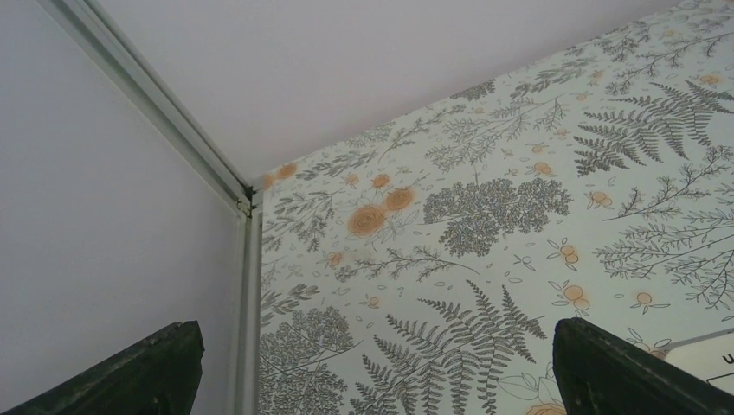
Q1. Depth estimate for pixel (706, 206), please. Give it in mm.
A1. 280

Q2. Pixel (339, 284): more than 600 mm from the lens or not?
A2. No

Q3. between pixel (300, 61) and pixel (125, 163) which is further from camera
A3. pixel (300, 61)

Q4. Between pixel (211, 96) and pixel (534, 239), which is nearer the lens?
A4. pixel (534, 239)

Q5. Depth reading at pixel (170, 273) in mm?
A5. 355

Q6. How far does pixel (300, 61) sit from pixel (706, 206) in mm?
A6. 403

